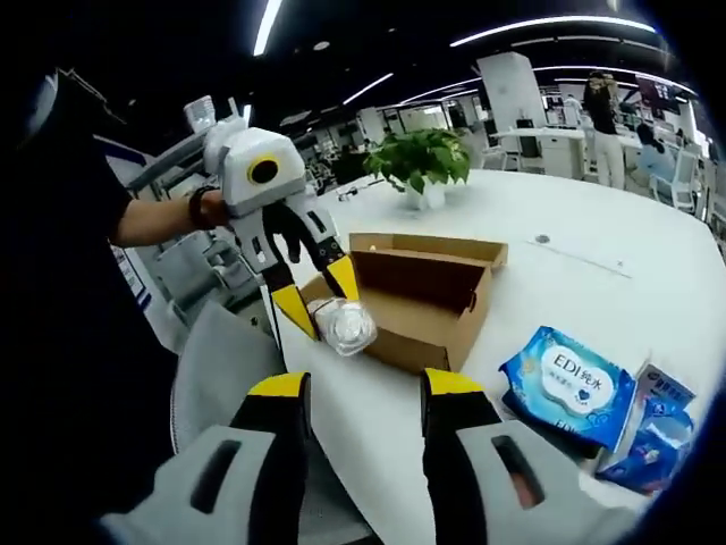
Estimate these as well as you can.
The z-distance from the camera to point (447, 108) is 458 cm.
The z-distance from the camera to the potted plant located at (425, 159) is 68 cm.
The z-distance from the camera to the open brown shoe box located at (422, 293) is 44 cm.
The z-distance from the camera to the bottle located at (344, 327) is 13 cm.
The z-distance from the camera to point (407, 433) is 23 cm.
The z-distance from the camera to point (253, 348) is 39 cm.
The range from the camera to point (408, 107) is 489 cm.
Checking point (347, 102) against point (488, 92), the farther from the camera turns out to be point (347, 102).
